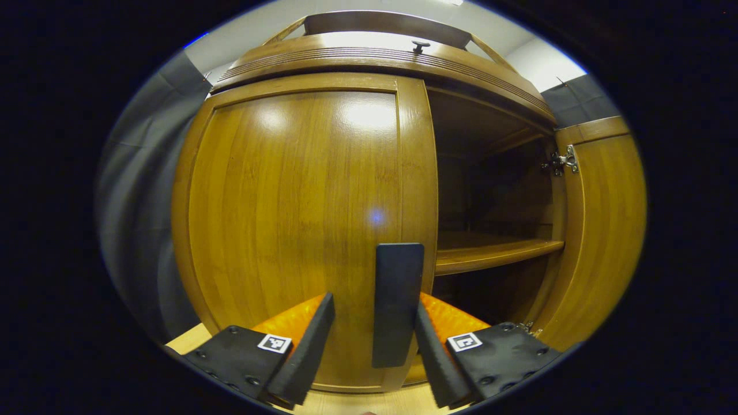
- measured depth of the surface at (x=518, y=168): 11.2 inches
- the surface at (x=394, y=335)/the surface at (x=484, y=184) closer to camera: the surface at (x=394, y=335)
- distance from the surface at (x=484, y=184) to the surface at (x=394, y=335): 18.3 inches
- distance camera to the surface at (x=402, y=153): 5.8 inches
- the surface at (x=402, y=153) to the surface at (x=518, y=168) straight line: 12.7 inches
